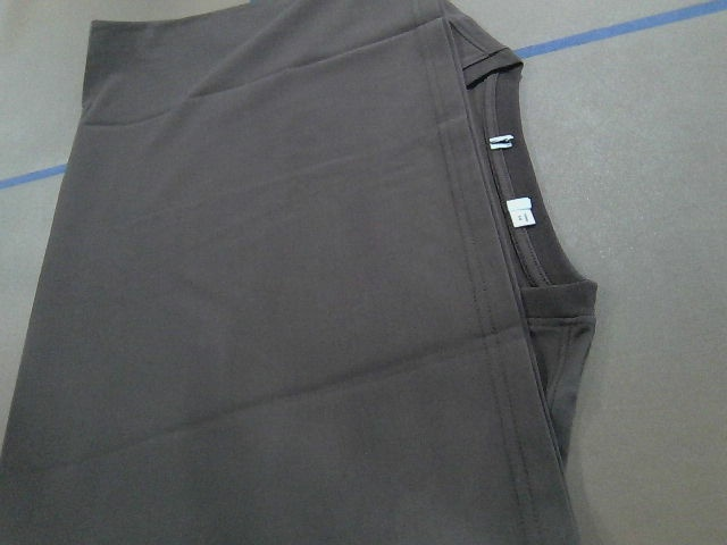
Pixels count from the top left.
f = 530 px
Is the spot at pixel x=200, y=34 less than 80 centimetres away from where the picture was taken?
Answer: Yep.
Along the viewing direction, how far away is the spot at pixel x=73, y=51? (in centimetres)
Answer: Approximately 54.4 centimetres.
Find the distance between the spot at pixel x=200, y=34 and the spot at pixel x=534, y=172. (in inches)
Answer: Approximately 13.7 inches.
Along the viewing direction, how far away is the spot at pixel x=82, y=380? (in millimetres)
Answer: Approximately 343 millimetres.
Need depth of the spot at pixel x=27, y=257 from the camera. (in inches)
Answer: Approximately 16.4 inches.
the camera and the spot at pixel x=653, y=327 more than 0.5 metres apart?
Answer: Nope.
